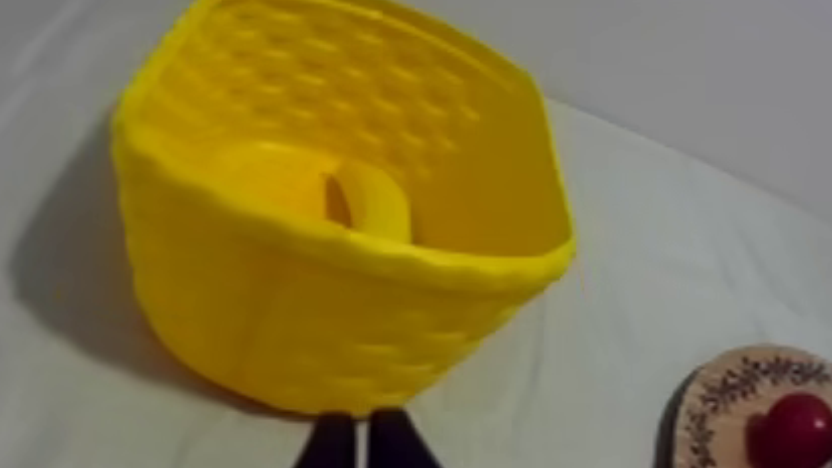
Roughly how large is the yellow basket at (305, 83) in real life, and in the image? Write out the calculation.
Actual span ≈ 18.5 cm
Edges: (139, 74), (506, 319)
Span in pixels = √((506 - 139)² + (319 - 74)²) = 441 px
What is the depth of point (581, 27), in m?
0.646
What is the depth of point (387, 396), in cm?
35.4
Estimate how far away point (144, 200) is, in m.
0.288
